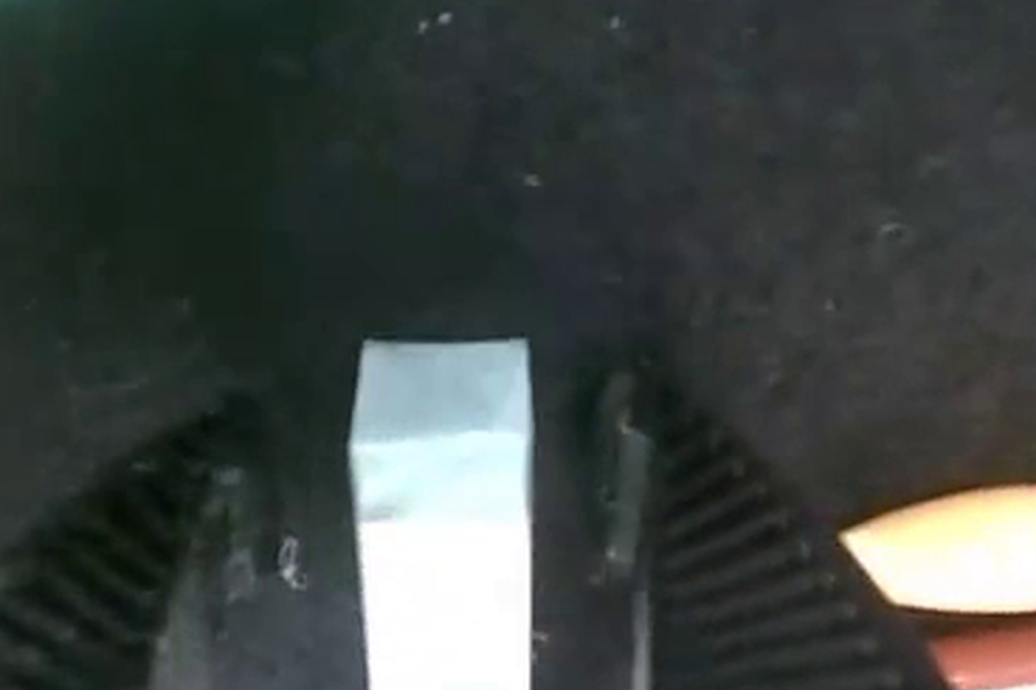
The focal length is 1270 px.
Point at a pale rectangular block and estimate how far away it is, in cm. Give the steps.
Position in the image: (443, 640)
Opposite edges: (364, 606), (530, 606)
Span in pixels = 530 − 364 = 166 px
Physical span ≈ 1.5 cm
Depth = focal length × physical span ÷ span in pixels = 1270 × 1.5 ÷ 166 = 11.5 cm
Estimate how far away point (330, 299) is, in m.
0.120
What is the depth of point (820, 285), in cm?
11.5
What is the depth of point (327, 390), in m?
0.125
